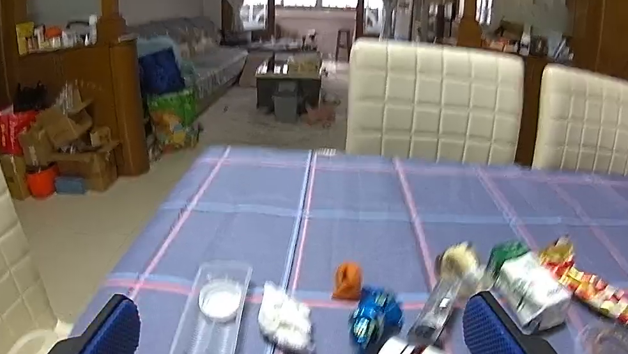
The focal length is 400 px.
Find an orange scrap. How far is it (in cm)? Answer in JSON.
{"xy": [347, 280], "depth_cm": 38.0}
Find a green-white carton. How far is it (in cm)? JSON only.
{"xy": [533, 287], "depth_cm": 33.7}
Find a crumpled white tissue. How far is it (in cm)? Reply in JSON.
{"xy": [283, 322], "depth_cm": 32.3}
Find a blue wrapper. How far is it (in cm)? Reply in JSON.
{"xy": [373, 315], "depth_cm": 31.8}
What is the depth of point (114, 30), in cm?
207.6
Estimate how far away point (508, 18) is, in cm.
227.8
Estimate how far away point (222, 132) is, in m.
3.209
